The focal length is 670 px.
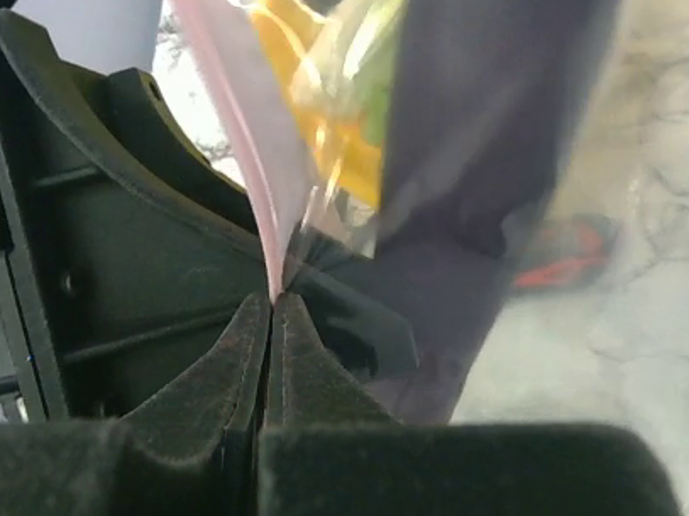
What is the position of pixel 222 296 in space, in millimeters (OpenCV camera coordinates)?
(-29, 9, 155)

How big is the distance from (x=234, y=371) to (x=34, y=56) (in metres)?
0.090

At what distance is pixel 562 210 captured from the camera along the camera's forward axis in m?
0.372

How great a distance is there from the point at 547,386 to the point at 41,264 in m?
0.301

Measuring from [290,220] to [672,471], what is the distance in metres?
0.269

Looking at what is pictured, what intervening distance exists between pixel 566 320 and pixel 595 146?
95mm

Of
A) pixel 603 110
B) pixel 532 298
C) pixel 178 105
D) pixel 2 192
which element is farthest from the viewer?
pixel 178 105

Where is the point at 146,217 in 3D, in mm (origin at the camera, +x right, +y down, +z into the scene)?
(-46, -9, 152)

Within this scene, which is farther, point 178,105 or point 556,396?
point 178,105

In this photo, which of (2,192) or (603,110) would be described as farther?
(603,110)

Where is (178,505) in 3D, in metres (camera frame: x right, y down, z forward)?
(-0.012, 0.017, 0.047)

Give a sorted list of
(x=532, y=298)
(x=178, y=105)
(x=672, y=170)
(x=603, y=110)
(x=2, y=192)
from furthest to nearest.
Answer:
(x=178, y=105) → (x=532, y=298) → (x=603, y=110) → (x=672, y=170) → (x=2, y=192)

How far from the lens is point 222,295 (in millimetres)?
155

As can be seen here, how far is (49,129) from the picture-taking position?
14.8cm

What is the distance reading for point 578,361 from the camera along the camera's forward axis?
365 millimetres

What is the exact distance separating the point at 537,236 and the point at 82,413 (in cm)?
28.6

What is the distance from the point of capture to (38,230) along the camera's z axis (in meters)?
0.147

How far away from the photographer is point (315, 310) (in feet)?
0.510

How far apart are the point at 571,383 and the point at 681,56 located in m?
0.177

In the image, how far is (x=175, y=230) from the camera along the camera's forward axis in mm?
153

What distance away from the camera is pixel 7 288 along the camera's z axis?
14.4 centimetres

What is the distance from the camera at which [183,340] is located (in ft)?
0.509
